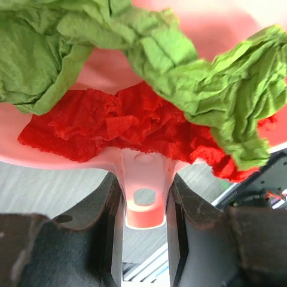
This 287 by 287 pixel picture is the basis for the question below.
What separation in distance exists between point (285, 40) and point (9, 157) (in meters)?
0.101

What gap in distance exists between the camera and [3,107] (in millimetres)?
95

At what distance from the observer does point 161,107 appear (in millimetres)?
91

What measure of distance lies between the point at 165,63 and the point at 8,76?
0.057m

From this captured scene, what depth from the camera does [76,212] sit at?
8.1 centimetres

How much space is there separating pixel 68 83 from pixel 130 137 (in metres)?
0.031

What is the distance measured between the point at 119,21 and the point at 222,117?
0.043 meters

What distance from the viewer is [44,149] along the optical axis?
0.095 meters

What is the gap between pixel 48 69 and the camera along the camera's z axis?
86 millimetres

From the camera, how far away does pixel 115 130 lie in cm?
9.0

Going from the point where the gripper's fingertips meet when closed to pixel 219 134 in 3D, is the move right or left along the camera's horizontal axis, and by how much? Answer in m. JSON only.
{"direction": "right", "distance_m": 0.023}

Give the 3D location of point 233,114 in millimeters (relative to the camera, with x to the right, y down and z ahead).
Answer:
(29, -9, 76)

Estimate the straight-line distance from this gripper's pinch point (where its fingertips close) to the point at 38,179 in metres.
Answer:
0.171

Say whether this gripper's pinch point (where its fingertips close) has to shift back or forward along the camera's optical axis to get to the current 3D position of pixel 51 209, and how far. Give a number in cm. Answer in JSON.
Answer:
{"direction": "forward", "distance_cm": 15.8}

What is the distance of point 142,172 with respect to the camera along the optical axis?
0.121 metres

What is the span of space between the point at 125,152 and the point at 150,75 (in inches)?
1.83

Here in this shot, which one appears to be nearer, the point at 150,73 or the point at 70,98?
the point at 150,73

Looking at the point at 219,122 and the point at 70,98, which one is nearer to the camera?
the point at 219,122

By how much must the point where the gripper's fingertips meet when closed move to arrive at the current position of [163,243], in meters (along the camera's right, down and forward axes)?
(0.035, 0.158, 0.266)

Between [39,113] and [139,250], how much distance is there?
1.272 feet

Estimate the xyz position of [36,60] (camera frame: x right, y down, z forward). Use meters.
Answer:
(-0.038, -0.030, 0.085)

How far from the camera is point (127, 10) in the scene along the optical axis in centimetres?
7.1

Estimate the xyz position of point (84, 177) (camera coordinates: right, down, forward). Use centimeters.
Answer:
(-6.9, 4.0, 27.8)

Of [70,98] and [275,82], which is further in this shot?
[70,98]

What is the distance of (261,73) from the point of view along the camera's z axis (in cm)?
7.2
